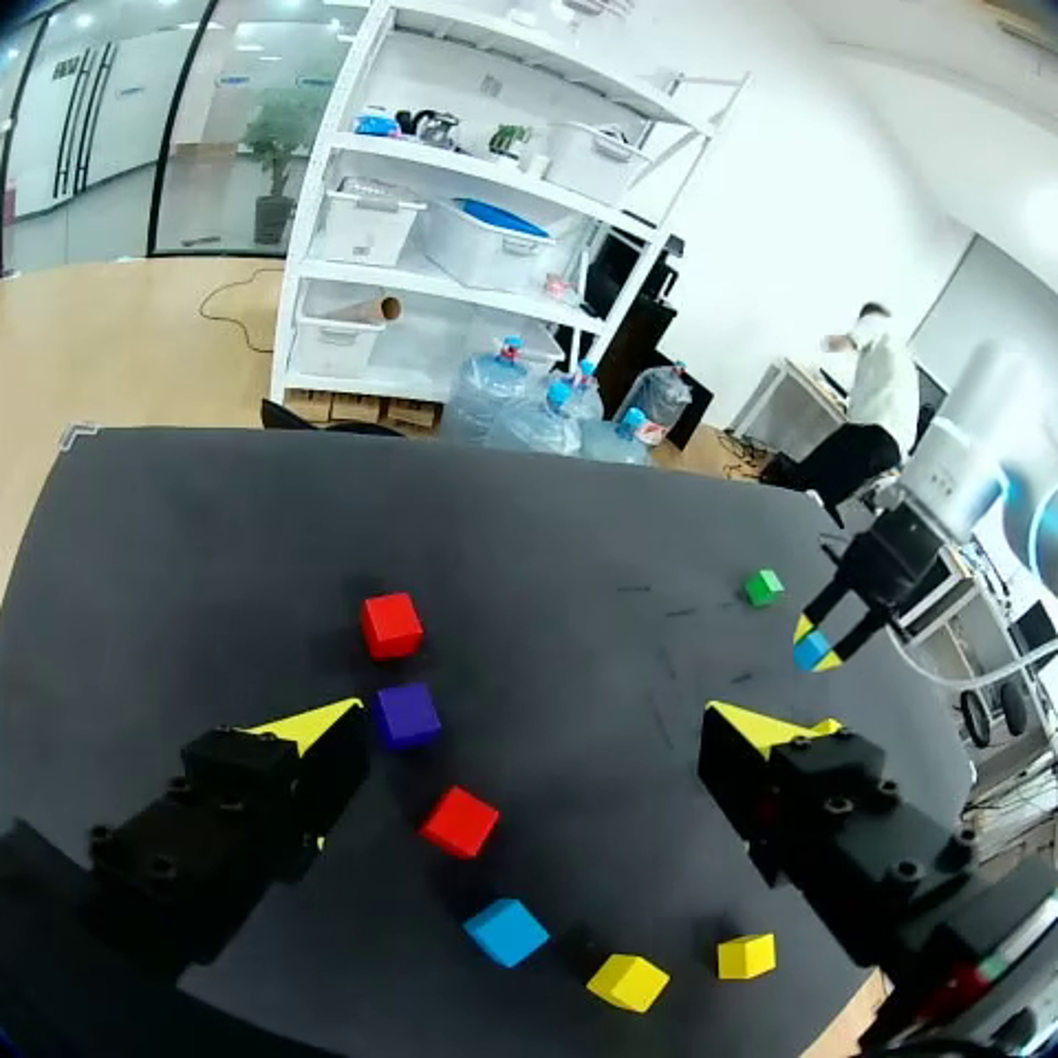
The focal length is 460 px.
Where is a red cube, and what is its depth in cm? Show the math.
Location: (391, 627)
Opposite edges: (385, 595), (398, 658)
Apparent size = √((398 - 385)² + (658 - 595)²) = 64 px
Physical size ≈ 4.1 cm
Distance = focal length × physical size / apparent size = 460 × 4.1 / 64 = 29.5 cm
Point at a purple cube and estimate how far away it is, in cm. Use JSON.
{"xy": [406, 715], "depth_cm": 23.8}
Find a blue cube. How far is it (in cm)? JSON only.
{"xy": [503, 931], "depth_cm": 17.4}
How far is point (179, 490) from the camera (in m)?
0.288
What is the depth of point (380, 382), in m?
1.489
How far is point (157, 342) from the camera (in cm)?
141.6
